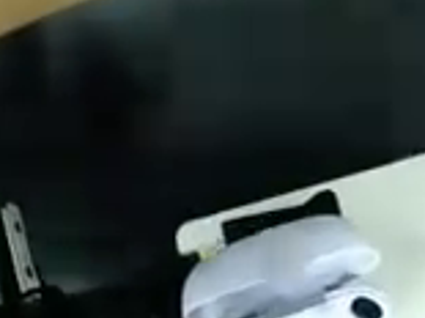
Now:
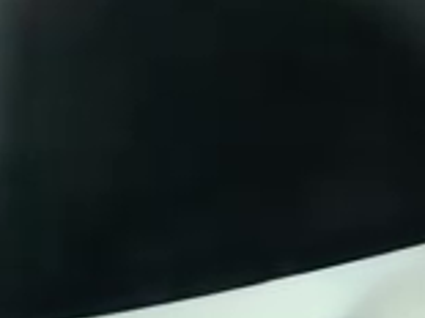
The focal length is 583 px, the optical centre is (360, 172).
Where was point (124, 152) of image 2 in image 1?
[380, 90]
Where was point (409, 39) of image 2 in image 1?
out of view
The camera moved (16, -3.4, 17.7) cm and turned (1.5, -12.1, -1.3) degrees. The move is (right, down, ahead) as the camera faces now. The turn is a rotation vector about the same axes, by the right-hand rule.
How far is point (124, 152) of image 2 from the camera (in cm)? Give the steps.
Match in image 1: (380, 90)
Lens distortion: too large to triangulate
Estimated depth ≈ 16.8 cm
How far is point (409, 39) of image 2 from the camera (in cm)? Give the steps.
Match in image 1: out of view, so can't triangulate
Estimated depth ≈ 15.0 cm
